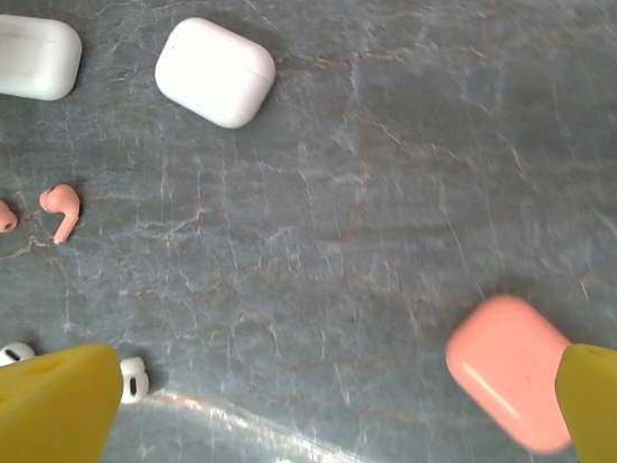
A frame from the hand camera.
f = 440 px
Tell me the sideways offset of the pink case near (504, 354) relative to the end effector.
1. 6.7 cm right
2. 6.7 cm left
1.
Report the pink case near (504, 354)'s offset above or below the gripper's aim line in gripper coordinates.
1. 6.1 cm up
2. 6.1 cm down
2.
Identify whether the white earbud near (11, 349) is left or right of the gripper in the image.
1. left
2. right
1.
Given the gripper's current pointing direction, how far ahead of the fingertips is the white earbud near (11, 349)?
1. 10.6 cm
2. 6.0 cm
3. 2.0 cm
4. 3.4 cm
1.
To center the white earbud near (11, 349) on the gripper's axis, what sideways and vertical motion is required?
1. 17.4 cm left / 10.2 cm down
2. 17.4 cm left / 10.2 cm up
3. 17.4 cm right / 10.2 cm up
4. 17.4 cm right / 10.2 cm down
1.
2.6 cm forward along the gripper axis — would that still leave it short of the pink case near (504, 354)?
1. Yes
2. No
1.
